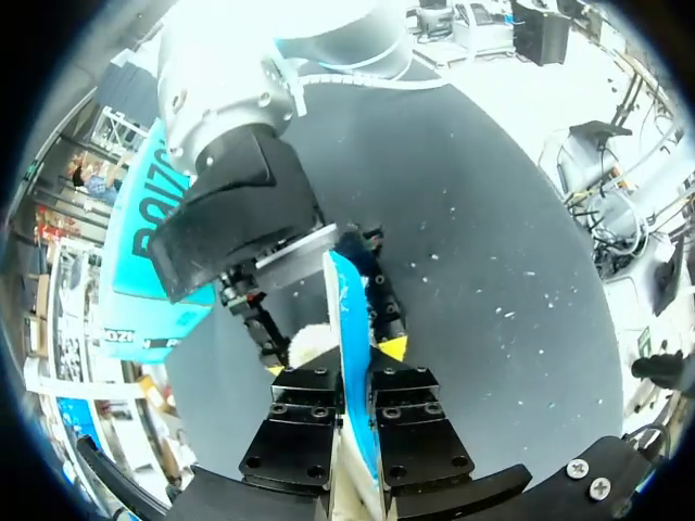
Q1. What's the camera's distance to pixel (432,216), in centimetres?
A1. 18.2 centimetres

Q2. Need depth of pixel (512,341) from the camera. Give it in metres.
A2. 0.139 metres

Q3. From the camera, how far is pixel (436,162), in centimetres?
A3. 18.9 centimetres

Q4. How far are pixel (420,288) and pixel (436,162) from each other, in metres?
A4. 0.118 metres

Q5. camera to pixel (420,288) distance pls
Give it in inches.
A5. 6.9 inches

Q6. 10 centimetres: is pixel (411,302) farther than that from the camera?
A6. yes

